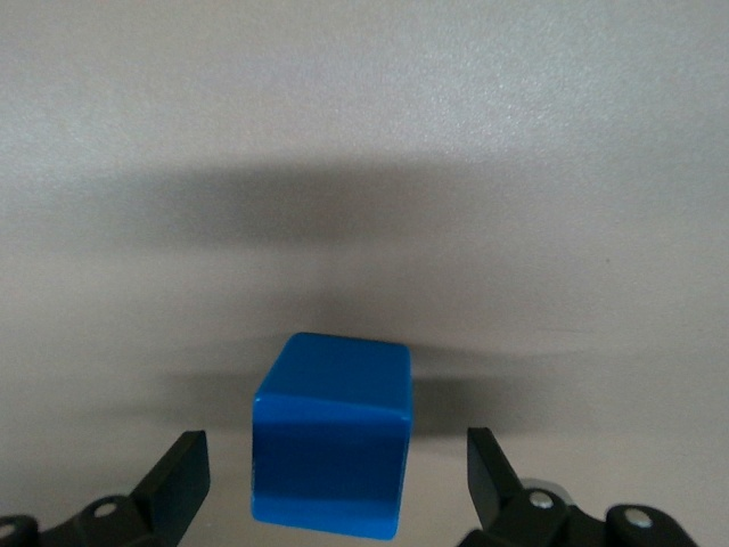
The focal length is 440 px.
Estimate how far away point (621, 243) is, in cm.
15.9
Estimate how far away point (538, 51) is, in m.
0.144
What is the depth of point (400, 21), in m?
0.145
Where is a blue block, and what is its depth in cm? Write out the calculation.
Location: (333, 405)
Opposite edges: (253, 423), (408, 444)
Apparent size = sqrt((408 - 253)^2 + (444 - 423)^2) = 156 px
True size ≈ 4.9 cm
Depth = focal length * true size / apparent size = 440 * 4.9 / 156 = 13.8 cm
